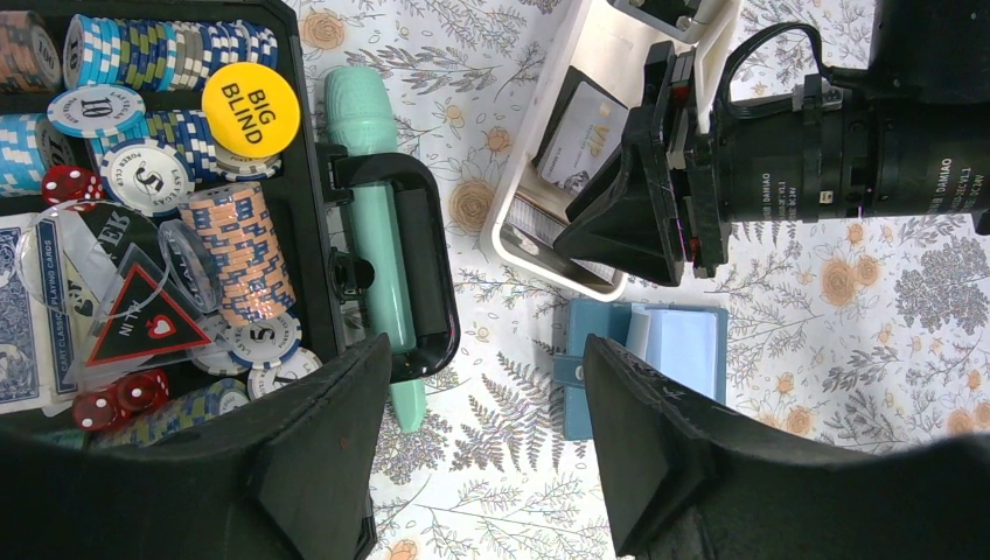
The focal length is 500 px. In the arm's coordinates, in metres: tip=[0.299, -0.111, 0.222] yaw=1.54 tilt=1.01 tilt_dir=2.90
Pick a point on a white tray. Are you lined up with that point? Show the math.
White tray: at (602, 41)
Going straight down, the gripper lands at: (408, 343)
Gap right in the picture ≈ 0.159 m
Gap up in the picture ≈ 0.245 m
Picture right, in the arm's axes = (cos(yaw), sin(yaw)) = (cos(1.54), sin(1.54)) = (0.031, 1.000)
Picture up, in the arm's axes = (-sin(yaw), cos(yaw)) = (-1.000, 0.031)
Move = gap right × picture right + gap up × picture up = 0.159 × (0.031, 1.000) + 0.245 × (-1.000, 0.031) = (-0.240, 0.167) m
Target = tip + move = (0.299, -0.111) + (-0.240, 0.167) = (0.059, 0.056) m
Length of the move = √((-0.240)² + 0.167²) = 0.292 m
Lined up (within 0.02 m)? 0.292 ≥ 0.02, so no
